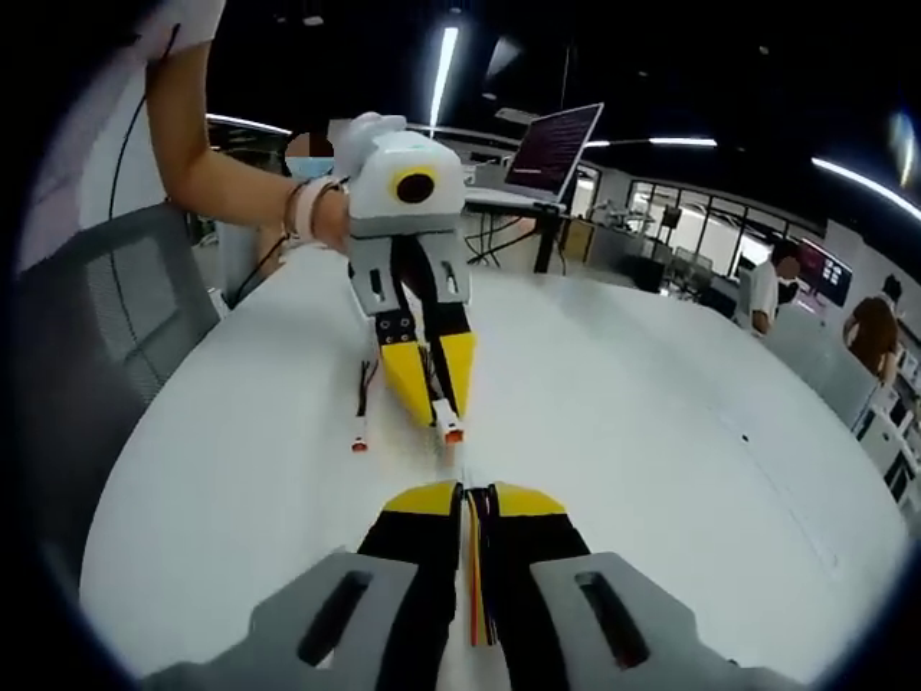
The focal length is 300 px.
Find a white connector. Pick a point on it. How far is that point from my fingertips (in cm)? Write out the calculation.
Where the fingertips would meet: at (496, 474), depth ≈ 12.8 cm
White connector: at (449, 425), depth ≈ 16.3 cm
Ahead = object depth - fingertip depth = 16.3 - 12.8 = 3.5 cm
Right of the fingertips ≈ -2.3 cm
Down from the fingertips ≈ -1.4 cm
Total distance = √(ahead² + right² + down²) = √(3.5² + (-2.3)² + (-1.4)²) = 4.4 cm
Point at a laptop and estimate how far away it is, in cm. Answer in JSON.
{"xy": [541, 169], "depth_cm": 56.5}
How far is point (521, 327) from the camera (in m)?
0.37
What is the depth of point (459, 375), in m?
0.17
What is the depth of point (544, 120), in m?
0.59
